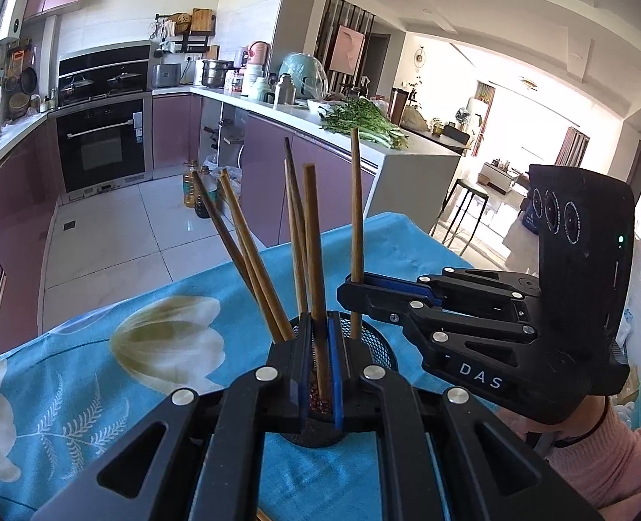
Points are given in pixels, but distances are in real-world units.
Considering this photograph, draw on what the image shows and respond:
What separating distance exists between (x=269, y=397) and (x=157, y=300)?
0.885 ft

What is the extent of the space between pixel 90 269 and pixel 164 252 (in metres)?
0.482

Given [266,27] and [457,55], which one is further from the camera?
[457,55]

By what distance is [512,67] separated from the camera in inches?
118.41

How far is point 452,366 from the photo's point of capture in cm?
10.7

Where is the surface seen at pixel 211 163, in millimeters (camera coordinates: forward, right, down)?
(1682, -748, -661)

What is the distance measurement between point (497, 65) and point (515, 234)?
3466 millimetres

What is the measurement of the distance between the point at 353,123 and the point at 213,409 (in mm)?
900

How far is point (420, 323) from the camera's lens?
0.135 meters

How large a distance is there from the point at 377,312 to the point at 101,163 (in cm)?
239.2

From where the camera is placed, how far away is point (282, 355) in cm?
9.3

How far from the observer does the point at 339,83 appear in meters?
3.280

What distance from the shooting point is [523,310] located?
12.5cm

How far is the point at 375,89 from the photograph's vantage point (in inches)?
143.83

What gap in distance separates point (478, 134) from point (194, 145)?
5486mm

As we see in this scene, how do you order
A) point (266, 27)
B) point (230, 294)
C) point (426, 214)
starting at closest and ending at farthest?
1. point (230, 294)
2. point (426, 214)
3. point (266, 27)

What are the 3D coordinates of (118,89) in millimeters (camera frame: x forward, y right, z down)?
(1361, -1596, -1332)

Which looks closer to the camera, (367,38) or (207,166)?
(207,166)

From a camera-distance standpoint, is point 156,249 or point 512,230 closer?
point 156,249

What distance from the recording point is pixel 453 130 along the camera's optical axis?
2.322 meters

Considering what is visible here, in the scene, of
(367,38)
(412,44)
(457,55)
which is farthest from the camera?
(457,55)

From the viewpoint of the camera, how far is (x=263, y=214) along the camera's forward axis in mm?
1323

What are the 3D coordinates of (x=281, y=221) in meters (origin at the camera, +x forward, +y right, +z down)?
(1.199, -0.175, -0.175)
